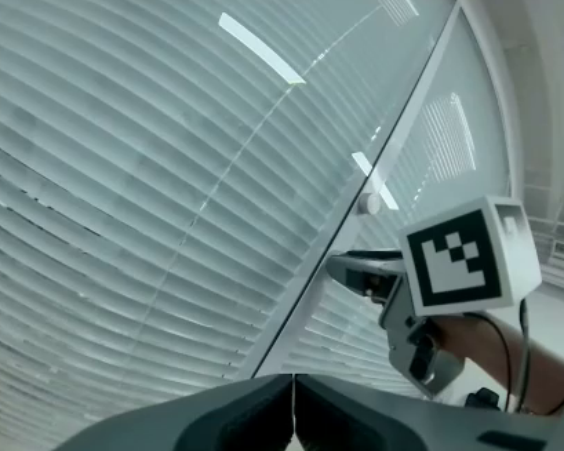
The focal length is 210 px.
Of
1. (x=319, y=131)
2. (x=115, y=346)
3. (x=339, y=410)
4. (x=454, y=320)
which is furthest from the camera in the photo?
(x=319, y=131)

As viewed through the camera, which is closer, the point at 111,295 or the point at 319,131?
the point at 111,295

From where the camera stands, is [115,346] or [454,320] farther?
[115,346]

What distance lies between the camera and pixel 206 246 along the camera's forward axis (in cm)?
22.1

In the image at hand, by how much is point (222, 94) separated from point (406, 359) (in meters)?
0.32

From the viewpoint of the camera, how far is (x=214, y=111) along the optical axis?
21.5 centimetres

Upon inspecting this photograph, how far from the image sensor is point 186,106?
0.20 metres

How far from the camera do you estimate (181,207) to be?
20.8 centimetres

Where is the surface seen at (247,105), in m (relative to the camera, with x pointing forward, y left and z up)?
(0.229, 0.039, 0.138)

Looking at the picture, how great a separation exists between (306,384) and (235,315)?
0.18m

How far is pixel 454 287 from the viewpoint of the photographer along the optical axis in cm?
9.7

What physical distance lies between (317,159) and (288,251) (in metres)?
0.12

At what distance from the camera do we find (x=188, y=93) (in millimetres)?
201

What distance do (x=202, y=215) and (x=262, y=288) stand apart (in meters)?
0.11

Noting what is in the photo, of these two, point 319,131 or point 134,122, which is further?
point 319,131

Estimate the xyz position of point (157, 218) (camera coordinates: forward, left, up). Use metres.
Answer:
(0.198, 0.126, 0.011)

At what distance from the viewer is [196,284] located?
0.712 feet

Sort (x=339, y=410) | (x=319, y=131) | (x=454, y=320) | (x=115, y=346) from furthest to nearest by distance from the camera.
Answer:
(x=319, y=131)
(x=115, y=346)
(x=454, y=320)
(x=339, y=410)

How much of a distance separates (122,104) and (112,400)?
342mm

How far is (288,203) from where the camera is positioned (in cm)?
25.8

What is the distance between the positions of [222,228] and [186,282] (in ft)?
0.24

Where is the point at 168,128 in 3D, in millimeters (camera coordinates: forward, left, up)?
(197, 114, 102)

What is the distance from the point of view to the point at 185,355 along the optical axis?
20.9cm
